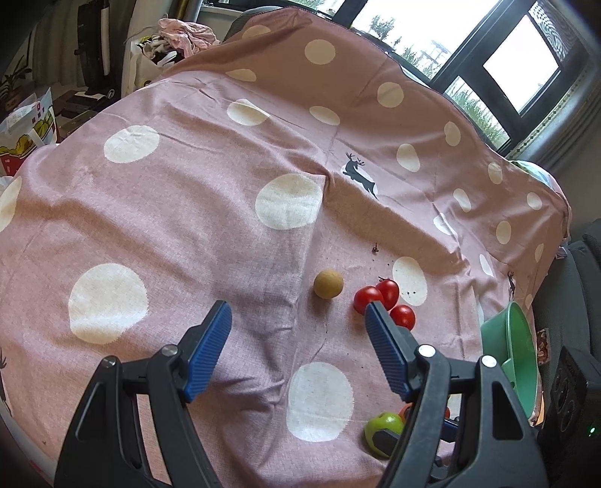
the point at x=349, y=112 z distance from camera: 0.437 meters
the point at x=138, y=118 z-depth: 0.205 meters
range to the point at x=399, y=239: 0.281 meters
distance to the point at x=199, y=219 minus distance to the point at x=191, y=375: 0.123 meters
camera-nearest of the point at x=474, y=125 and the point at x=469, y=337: The point at x=469, y=337
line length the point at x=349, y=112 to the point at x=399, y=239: 0.325 meters
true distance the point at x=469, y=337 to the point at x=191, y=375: 0.320 meters
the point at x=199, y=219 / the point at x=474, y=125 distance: 1.574 meters
